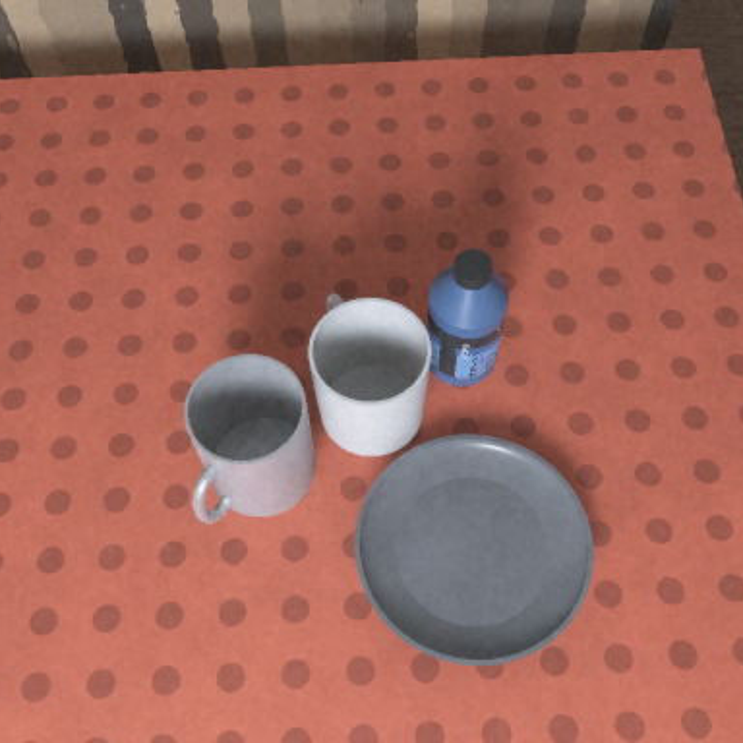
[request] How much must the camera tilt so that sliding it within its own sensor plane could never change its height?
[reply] Around 28°
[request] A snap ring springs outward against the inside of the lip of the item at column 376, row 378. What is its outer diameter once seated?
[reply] Around 9 centimeters
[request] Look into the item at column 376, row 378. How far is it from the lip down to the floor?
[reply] Around 10 centimeters
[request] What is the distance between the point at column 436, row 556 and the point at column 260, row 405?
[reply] Around 19 centimeters
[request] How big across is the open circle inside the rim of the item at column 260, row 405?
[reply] Around 8 centimeters
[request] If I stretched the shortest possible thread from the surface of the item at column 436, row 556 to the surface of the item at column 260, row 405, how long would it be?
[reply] Around 5 centimeters
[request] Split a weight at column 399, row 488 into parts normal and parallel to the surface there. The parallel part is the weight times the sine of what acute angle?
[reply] Around 23°
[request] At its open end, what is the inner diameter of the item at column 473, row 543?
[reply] Around 18 centimeters
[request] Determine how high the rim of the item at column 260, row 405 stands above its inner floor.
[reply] Around 11 centimeters
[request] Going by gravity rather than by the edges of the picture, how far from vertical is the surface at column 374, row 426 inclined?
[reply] Around 1°
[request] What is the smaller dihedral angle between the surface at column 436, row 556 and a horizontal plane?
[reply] Around 0°
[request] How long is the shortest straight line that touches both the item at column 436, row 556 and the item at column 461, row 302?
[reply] Around 5 centimeters
